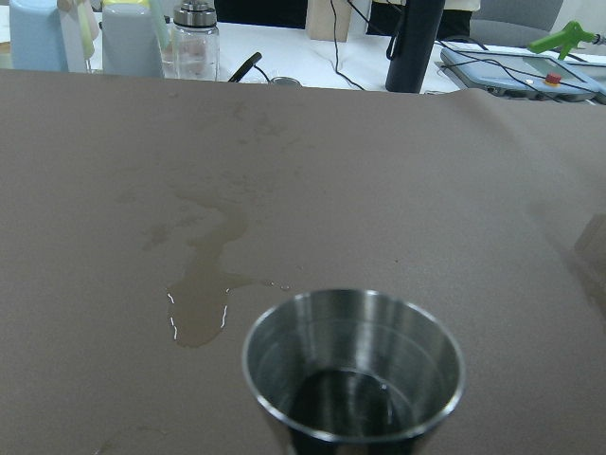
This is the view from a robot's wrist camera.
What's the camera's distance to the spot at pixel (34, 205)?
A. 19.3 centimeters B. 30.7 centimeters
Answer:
B. 30.7 centimeters
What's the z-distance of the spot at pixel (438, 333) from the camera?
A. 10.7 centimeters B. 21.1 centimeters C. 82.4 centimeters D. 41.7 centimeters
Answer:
B. 21.1 centimeters
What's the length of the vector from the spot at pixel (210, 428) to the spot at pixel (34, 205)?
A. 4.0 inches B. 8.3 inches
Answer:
B. 8.3 inches
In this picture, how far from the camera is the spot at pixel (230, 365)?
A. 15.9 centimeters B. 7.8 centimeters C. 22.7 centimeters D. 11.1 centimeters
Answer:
C. 22.7 centimeters
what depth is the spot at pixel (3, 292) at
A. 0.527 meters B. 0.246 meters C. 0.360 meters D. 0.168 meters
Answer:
B. 0.246 meters
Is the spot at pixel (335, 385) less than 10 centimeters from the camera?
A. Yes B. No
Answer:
B. No
